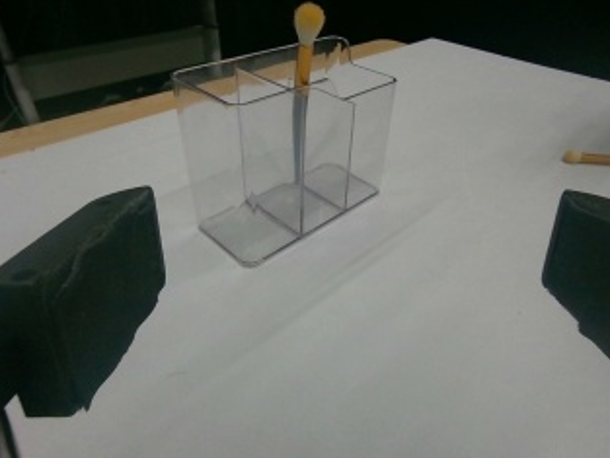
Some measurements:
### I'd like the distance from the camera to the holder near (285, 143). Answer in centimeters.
22.3

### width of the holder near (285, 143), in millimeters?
131

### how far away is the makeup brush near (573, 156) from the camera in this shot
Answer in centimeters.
37.3

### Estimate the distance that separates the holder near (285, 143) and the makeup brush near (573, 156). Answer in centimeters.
28.5

